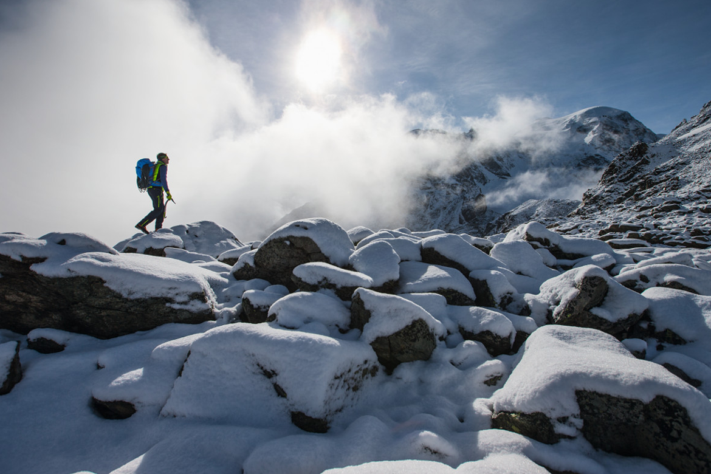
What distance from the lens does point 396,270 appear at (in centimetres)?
728

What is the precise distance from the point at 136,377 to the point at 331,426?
3.07 meters

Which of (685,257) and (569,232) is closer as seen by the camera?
(685,257)

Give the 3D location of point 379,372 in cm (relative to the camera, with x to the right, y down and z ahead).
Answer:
(43, 238, 526)

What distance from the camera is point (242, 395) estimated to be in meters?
4.49

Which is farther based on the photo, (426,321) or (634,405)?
(426,321)

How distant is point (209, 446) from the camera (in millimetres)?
3767

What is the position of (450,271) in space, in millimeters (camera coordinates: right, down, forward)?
(2461, 905, 7642)

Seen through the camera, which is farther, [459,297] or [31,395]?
[459,297]

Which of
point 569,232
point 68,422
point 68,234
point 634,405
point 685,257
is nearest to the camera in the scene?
point 634,405

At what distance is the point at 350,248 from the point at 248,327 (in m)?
4.07

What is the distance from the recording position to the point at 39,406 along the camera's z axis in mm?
4470

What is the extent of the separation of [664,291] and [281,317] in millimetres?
8041

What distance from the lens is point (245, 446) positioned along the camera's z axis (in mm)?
3780

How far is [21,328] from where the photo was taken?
20.1 feet

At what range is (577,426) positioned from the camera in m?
3.57

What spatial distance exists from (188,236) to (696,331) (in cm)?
1974

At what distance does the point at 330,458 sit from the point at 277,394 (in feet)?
4.31

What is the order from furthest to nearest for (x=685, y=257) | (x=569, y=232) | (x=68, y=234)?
1. (x=569, y=232)
2. (x=685, y=257)
3. (x=68, y=234)

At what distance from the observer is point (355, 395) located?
4696 millimetres

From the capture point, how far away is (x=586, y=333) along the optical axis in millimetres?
5039

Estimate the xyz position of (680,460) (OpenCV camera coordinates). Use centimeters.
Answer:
(350, 241, 321)

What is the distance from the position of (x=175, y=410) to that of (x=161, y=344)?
1324 millimetres
